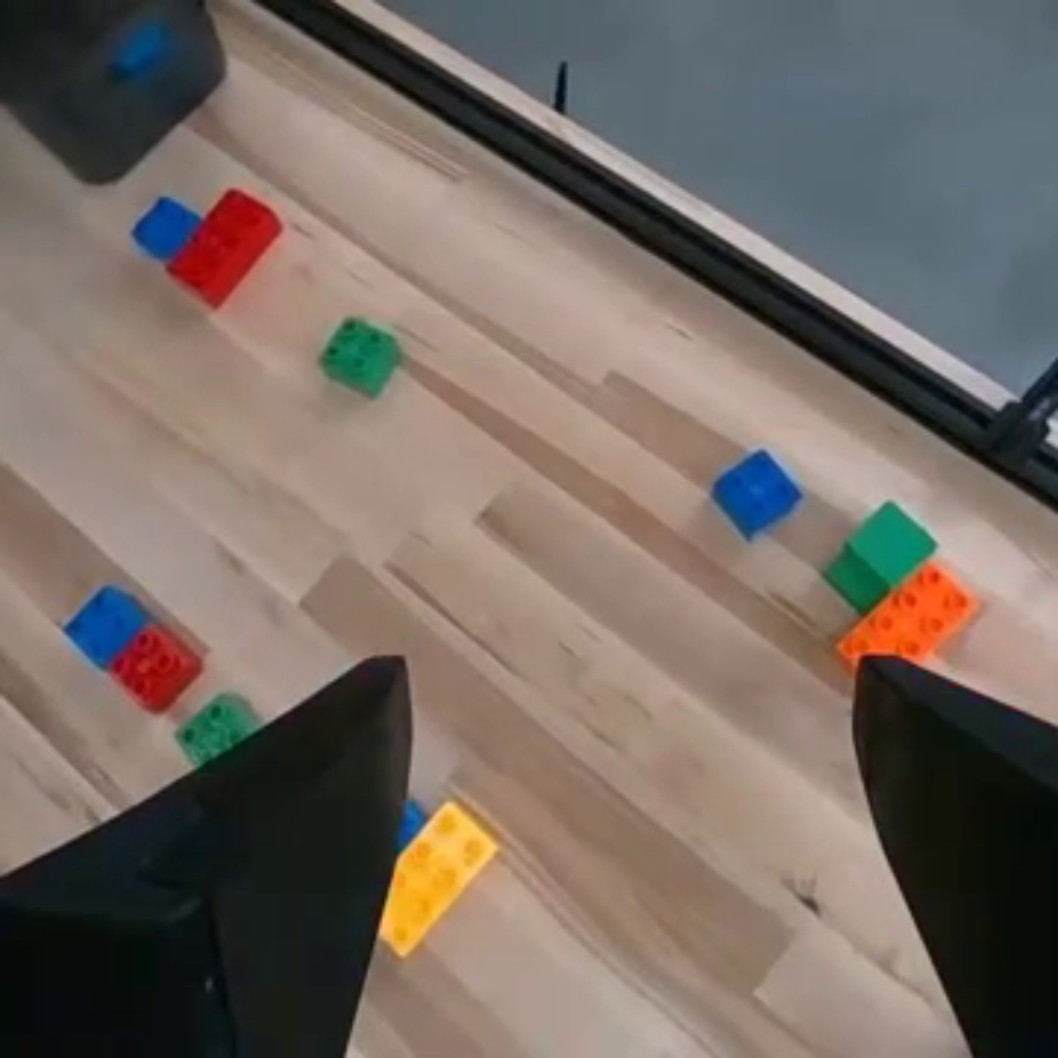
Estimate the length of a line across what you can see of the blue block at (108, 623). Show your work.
Real span ≈ 3.5 cm
Edge pixels: (83, 650), (134, 598)
Span in the image = √((134 − 83)² + (650 − 598)²) = 73 px
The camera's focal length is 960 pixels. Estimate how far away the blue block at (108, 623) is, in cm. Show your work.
Distance = focal length × real span ÷ span in the image = 960 × 3.5 ÷ 73 = 46.0 cm
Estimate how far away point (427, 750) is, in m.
0.470
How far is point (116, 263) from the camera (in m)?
0.567
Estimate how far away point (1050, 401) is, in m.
0.461
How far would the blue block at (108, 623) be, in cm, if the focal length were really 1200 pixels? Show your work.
Distance = focal length × real span ÷ span in the image = 1200 × 3.5 ÷ 73 = 57.5 cm
